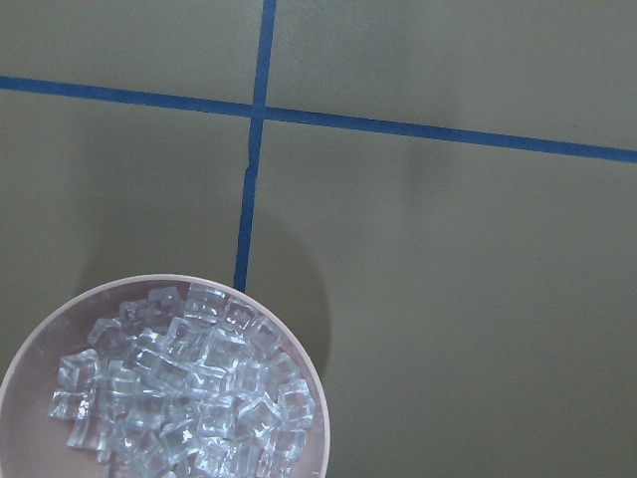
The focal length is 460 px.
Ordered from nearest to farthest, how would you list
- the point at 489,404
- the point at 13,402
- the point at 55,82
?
1. the point at 13,402
2. the point at 55,82
3. the point at 489,404

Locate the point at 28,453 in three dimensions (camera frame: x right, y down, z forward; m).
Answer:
(-0.187, 0.139, 0.294)

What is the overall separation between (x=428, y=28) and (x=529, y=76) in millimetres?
92

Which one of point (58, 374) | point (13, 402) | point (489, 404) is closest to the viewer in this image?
point (13, 402)

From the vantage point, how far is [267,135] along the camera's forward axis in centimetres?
37.0

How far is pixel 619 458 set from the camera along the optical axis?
0.397 metres

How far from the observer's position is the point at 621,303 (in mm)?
392

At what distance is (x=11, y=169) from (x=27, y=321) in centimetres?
12.0

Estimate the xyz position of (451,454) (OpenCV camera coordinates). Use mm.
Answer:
(111, 183, 388)

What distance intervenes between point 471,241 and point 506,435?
16.9 cm

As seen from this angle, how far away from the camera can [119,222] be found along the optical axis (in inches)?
14.42

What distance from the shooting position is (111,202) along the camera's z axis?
365 mm

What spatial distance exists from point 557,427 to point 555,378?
0.140 feet

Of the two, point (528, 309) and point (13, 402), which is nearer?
point (13, 402)

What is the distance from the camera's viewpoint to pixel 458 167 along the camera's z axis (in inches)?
14.94

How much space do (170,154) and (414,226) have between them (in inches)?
8.08

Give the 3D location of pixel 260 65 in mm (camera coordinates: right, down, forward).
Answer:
(-48, -138, 367)

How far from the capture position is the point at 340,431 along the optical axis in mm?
383

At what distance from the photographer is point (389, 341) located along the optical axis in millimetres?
382

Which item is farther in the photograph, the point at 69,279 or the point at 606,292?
the point at 606,292

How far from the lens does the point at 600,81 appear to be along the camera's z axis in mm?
383

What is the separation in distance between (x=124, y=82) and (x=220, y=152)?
3.63 inches

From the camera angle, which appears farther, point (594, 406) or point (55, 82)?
point (594, 406)
